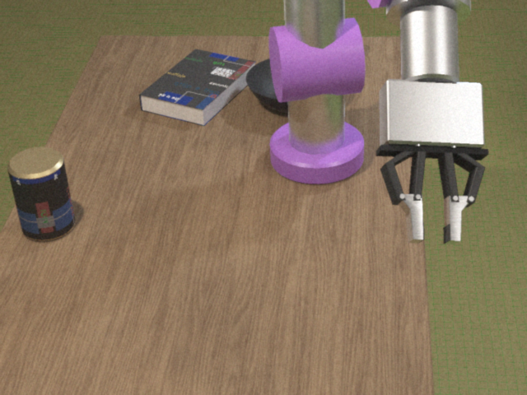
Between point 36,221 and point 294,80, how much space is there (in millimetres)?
395

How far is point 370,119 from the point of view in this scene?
1.554 meters

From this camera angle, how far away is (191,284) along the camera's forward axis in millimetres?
1242

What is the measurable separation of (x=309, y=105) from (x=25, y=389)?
54.7cm

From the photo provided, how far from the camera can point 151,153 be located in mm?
1499

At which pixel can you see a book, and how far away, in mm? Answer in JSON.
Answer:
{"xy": [197, 87], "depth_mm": 1599}

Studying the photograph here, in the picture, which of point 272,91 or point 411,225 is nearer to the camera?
point 411,225

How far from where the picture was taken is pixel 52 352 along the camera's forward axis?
1.152m

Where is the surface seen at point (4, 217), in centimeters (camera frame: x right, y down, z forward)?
(-68.0, 5.3, 256.4)

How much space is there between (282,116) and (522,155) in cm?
132.0

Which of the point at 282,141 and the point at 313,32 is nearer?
the point at 313,32

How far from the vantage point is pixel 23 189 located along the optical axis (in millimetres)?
1277

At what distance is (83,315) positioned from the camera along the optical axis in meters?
1.202

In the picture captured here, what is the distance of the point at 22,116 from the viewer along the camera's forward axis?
299.3 centimetres

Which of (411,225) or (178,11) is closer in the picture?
(411,225)

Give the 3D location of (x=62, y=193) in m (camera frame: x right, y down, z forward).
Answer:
(-0.269, -0.005, 1.302)

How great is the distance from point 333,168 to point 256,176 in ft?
0.389

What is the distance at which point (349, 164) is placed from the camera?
1407 mm
